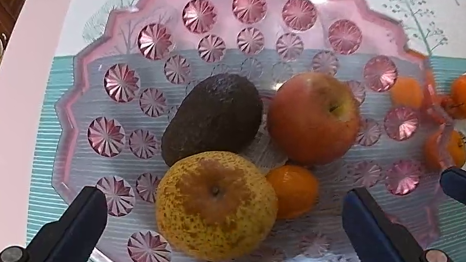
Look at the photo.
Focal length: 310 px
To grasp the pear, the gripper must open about 70 mm.
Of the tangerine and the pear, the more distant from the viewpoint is the tangerine.
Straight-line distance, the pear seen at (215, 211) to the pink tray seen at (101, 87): 124 mm.
